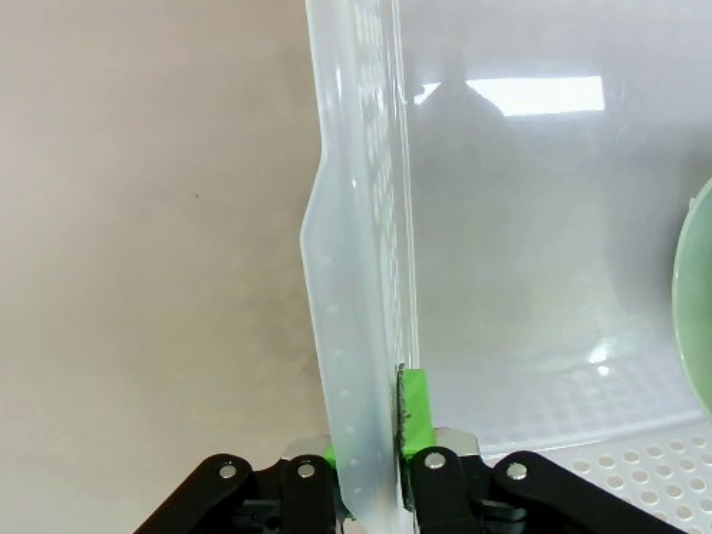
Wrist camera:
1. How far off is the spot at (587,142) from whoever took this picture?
17.6 centimeters.
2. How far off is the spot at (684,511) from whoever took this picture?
18.6 centimeters.
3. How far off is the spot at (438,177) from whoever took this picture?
18.3 centimeters.
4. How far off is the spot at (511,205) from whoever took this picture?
18.4 centimeters.
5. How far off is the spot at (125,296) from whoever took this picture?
20.4 centimeters.
